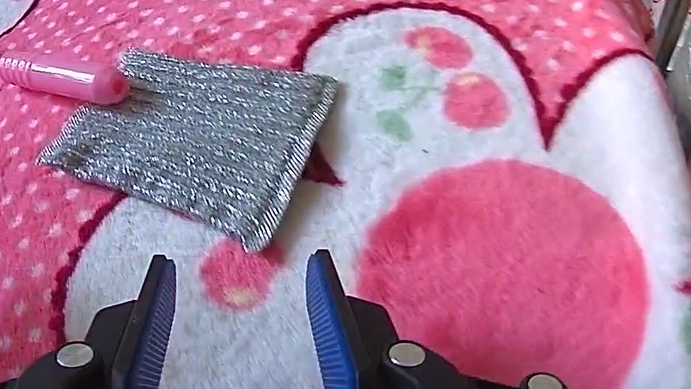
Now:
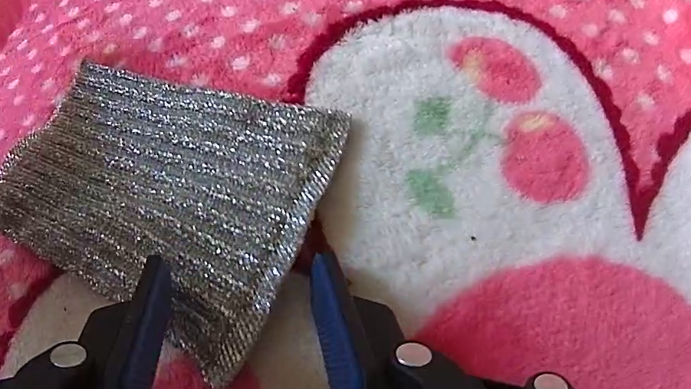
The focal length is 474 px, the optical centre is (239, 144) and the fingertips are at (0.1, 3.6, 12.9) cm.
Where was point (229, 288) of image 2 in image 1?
[259, 185]
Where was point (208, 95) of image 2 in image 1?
[234, 68]
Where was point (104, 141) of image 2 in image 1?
[155, 103]
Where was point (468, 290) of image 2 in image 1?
[424, 180]
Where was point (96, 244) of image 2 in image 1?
[158, 167]
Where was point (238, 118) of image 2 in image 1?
[257, 82]
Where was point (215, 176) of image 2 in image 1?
[244, 118]
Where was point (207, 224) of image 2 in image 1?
[240, 147]
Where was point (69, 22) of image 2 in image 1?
[108, 24]
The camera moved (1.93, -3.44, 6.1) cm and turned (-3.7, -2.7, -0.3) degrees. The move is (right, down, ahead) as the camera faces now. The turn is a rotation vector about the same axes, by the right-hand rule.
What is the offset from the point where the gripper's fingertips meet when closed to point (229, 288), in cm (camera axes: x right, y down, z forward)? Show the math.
Same point in image 1: (259, 185)
Lens distortion: small
With the camera's turn undone = (259, 185) rotated by (3.7, 2.7, 0.3) degrees = (281, 155)
Shift in y = 155 − 288 = -133 px
Pixels from centre = 155 − 144 = 11 px
Depth = (focal length × move down − pixels from centre × move ahead) / shift = (474 × (-3.44) − 11 × 6.1) / (-133) = (-1630.56 − 67.1) / (-133) = -1697.66 / (-133) = 12.8 cm
Right of the camera = (x − centre x) × depth / focal length = (229 − 239) × 12.8 / 474 = -0.3 cm
Down from the camera = (y − centre y) × depth / focal length = (288 − 144) × 12.8 / 474 = 3.9 cm
Offset = (right, down, depth) − fingertips = (-0.3, 3.9, 12.8) − (0.1, 3.6, 12.9) = (-0.4, 0.3, -0.1) cm
Between the fingers? yes
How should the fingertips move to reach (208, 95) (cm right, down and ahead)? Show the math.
Same point in image 1: (234, 68)
Lens distortion: small
With the camera's turn undone = (234, 68) rotated by (3.7, 2.7, 0.3) degrees = (257, 36)
Shift in y = 36 − 95 = -59 px
Pixels from centre = 36 − 144 = -108 px
Depth = (focal length × move down − pixels from centre × move ahead) / shift = (474 × (-3.44) − (-108) × 6.1) / (-59) = (-1630.56 − (-658.8)) / (-59) = -971.76 / (-59) = 16.5 cm
Right of the camera = (x − centre x) × depth / focal length = (208 − 239) × 16.5 / 474 = -1.1 cm
Down from the camera = (y − centre y) × depth / focal length = (95 − 144) × 16.5 / 474 = -1.7 cm
Offset = (right, down, depth) − fingertips = (-1.1, -1.7, 16.5) − (0.1, 3.6, 12.9) = (-1.2, -5.3, 3.6) cm
Between the fingers? no
